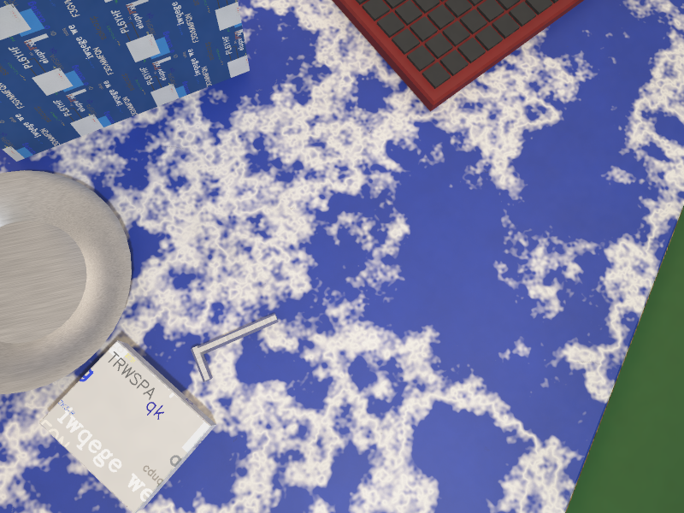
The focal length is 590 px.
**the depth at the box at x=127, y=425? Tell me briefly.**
Estimated at 38.3 cm.

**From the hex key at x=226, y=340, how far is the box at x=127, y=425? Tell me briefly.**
approx 8.3 cm

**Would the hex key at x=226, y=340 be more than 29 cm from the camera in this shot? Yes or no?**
yes

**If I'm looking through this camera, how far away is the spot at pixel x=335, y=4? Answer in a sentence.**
Its depth is about 49.7 cm.

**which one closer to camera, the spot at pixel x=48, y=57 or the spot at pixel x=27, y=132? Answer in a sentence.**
The nearer one is the spot at pixel x=48, y=57.

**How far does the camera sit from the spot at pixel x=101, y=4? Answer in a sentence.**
It's roughly 34.4 cm from the lens.

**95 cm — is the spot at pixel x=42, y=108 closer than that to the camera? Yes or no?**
yes

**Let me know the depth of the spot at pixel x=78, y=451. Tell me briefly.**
Somewhere near 37.7 cm.

